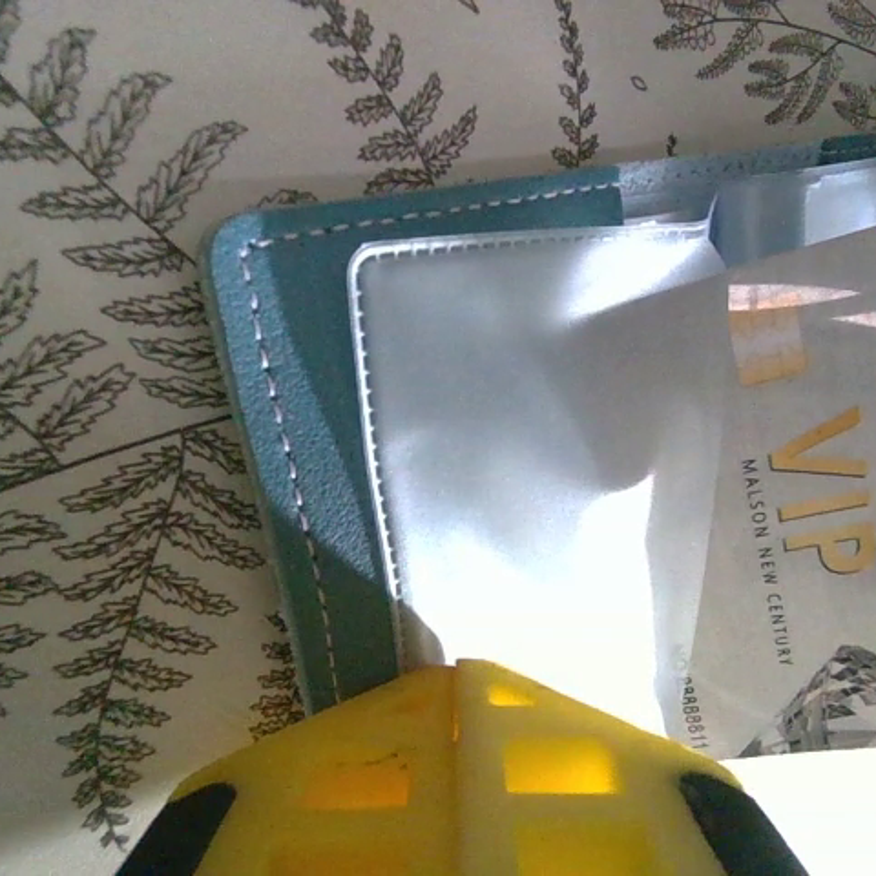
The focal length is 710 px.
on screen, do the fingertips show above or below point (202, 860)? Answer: above
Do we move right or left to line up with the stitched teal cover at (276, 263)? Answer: left
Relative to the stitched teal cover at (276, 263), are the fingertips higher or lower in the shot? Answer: lower
